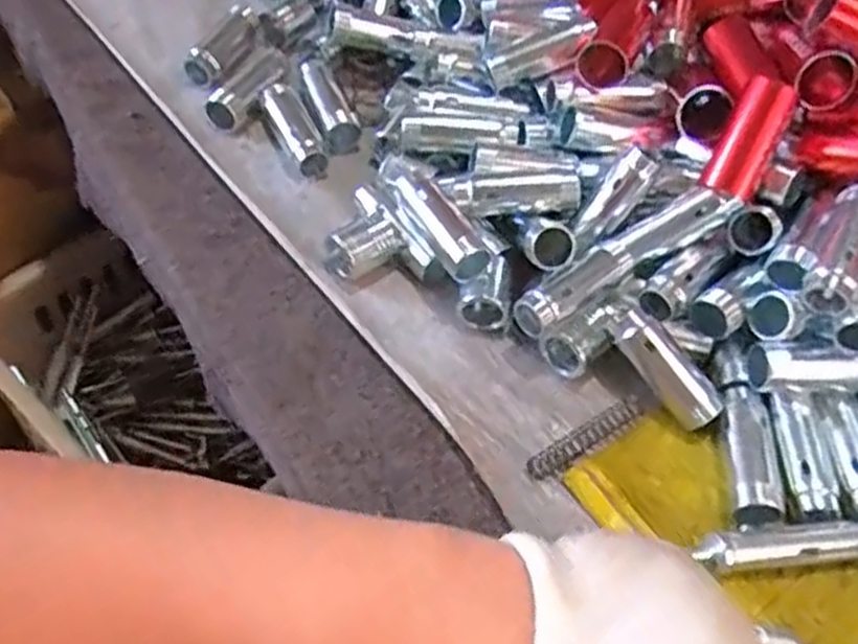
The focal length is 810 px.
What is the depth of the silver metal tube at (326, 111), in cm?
53.4
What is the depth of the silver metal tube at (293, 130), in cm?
52.0
